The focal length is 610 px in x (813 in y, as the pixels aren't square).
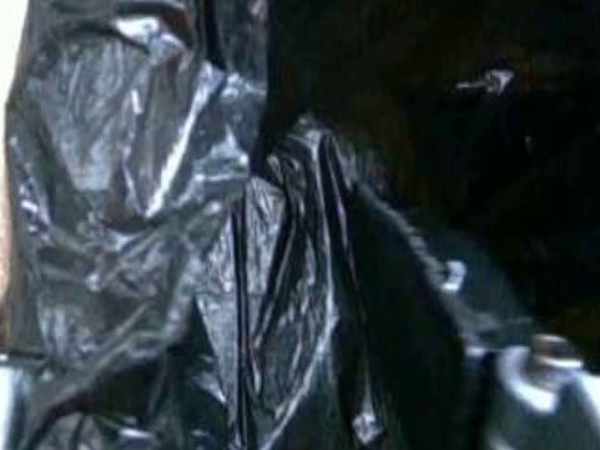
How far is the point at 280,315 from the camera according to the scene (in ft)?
1.077

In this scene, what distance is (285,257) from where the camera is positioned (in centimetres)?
33.4

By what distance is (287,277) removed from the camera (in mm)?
333

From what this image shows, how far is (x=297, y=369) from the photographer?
32.6 centimetres

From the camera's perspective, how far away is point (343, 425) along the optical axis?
0.325 meters

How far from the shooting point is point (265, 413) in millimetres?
319

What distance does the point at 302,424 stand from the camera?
1.051 feet

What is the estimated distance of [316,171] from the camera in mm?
340

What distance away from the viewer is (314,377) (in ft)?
1.071
